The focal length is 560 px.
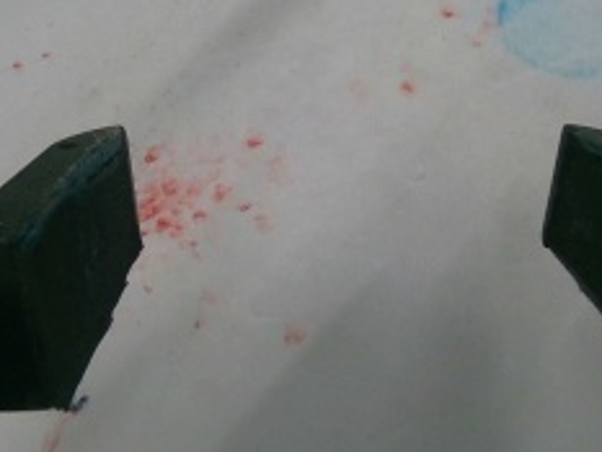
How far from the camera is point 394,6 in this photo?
0.168 meters

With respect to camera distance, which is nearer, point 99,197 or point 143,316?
point 99,197

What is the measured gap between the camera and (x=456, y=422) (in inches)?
4.38

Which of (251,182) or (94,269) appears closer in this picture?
(94,269)

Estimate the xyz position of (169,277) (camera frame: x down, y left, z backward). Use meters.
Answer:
(0.013, 0.033, -0.145)

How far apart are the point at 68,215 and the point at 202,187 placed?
7.5 centimetres

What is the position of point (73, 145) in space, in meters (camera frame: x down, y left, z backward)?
(-0.014, 0.039, -0.095)

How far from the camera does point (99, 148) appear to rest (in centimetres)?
9.4

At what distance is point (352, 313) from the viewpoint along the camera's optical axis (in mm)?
127

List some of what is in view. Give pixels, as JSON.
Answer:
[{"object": "blue ring stain", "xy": [590, 11]}]

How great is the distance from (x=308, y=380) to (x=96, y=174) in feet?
0.208

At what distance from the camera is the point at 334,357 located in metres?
0.124

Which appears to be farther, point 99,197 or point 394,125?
point 394,125

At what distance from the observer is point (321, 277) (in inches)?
5.25

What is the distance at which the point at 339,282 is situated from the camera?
0.432 ft

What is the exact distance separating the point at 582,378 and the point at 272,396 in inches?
2.48

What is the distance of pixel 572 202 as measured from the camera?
92mm

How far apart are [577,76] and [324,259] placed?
80 mm
